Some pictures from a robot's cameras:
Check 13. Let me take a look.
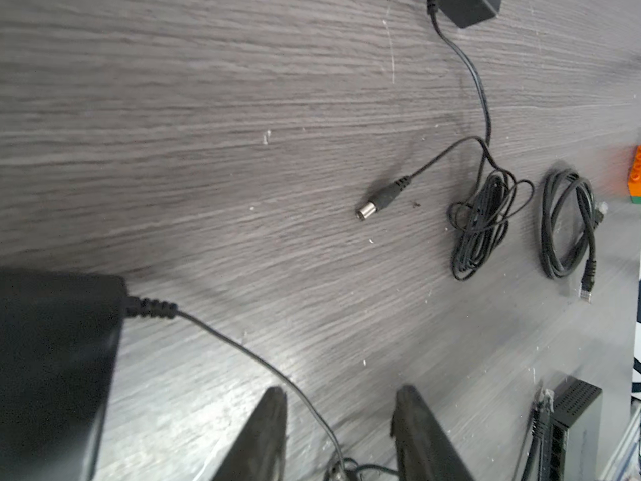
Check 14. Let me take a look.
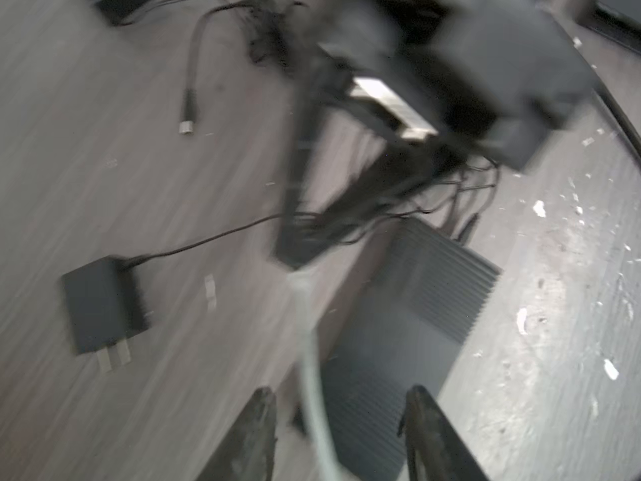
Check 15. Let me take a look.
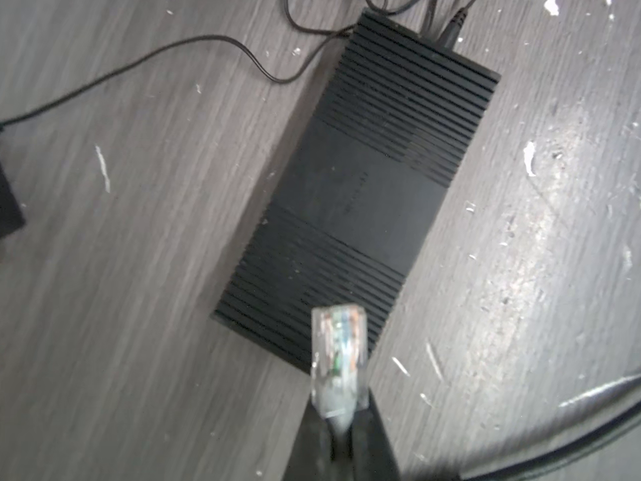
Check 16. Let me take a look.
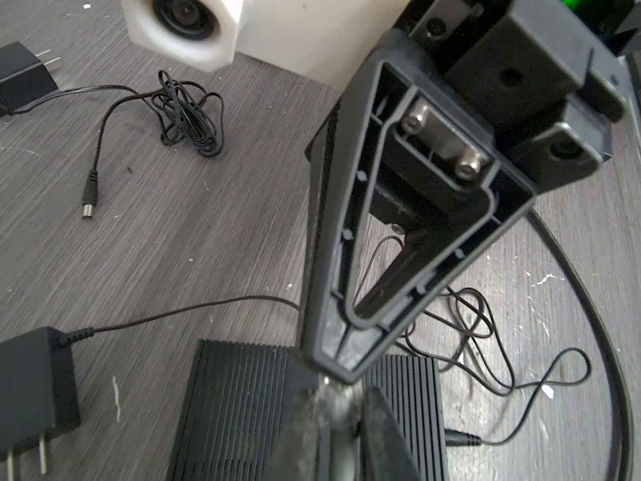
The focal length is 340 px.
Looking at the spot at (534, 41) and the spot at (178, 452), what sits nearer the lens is the spot at (534, 41).
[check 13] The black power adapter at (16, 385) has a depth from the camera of 0.089 m.
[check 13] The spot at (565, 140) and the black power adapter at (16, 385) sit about 0.405 m from each other.
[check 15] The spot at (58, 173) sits 0.179 m from the camera.
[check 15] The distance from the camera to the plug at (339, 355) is 0.078 m.
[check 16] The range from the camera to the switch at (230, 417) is 0.182 m.
